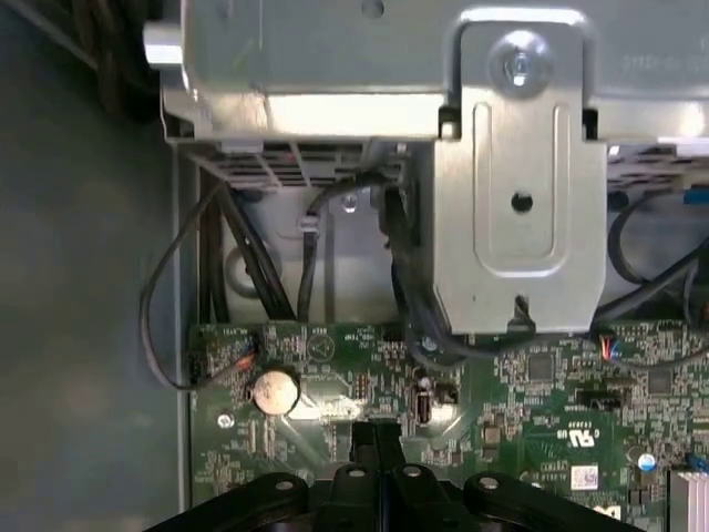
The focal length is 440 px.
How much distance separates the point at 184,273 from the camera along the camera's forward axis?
19.7 centimetres

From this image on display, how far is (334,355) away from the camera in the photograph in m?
0.202

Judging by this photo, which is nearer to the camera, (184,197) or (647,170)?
(647,170)

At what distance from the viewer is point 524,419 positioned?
0.672 feet

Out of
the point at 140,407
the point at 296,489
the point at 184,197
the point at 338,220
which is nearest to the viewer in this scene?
the point at 296,489

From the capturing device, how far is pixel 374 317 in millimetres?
215

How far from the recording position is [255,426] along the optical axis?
7.93 inches

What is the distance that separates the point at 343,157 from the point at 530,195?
5.9 cm

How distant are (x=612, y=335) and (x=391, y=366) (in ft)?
0.316

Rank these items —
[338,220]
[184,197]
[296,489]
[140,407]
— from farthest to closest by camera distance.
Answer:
[338,220], [184,197], [140,407], [296,489]

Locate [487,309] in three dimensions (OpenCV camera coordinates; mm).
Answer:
(37, 11, 120)

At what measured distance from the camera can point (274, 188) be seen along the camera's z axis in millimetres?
207

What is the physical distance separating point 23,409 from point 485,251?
0.116m

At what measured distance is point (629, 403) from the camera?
0.205m

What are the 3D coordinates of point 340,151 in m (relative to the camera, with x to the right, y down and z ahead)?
(-0.003, -0.037, 0.136)

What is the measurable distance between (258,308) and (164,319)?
0.049 m

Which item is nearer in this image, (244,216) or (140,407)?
(140,407)

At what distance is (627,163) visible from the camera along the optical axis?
0.151m

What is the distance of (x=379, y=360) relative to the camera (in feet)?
0.664

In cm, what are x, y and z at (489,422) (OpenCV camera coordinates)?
(6.4, 7.1, 20.5)

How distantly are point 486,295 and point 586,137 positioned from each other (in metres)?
0.054

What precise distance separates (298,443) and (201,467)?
4.6 centimetres

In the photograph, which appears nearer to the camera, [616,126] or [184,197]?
[616,126]
